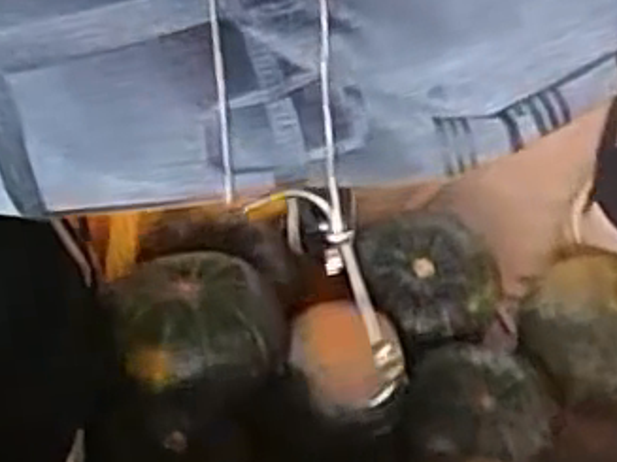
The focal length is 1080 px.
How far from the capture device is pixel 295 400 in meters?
0.58

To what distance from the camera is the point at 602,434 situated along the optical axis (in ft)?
1.99

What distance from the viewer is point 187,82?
0.22m

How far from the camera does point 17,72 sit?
0.20 m

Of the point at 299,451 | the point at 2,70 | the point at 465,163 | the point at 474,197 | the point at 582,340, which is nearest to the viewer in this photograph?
the point at 2,70

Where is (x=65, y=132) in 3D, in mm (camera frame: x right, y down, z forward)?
(-49, -20, 217)

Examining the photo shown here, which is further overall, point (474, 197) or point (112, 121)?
point (474, 197)

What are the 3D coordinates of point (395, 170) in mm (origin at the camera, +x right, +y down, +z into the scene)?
(20, -14, 254)

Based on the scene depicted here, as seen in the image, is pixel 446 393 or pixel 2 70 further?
pixel 446 393

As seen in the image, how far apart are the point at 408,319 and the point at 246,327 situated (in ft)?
0.38

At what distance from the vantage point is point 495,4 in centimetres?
20.7

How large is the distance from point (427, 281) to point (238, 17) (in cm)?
44.5

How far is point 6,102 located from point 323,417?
39.9cm

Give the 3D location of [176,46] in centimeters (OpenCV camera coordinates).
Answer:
(-2.6, -3.6, 21.0)

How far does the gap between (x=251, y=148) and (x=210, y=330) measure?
0.33 meters

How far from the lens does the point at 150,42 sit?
208 millimetres

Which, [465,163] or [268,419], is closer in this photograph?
[465,163]

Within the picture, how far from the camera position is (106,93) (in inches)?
8.38

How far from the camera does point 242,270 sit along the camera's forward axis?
1.937 ft

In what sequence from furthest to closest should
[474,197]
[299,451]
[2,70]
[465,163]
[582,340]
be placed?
[474,197] → [582,340] → [299,451] → [465,163] → [2,70]

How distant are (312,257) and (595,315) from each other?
17.9 cm

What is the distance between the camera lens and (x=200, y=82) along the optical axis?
8.58 inches

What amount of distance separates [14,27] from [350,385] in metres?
0.40
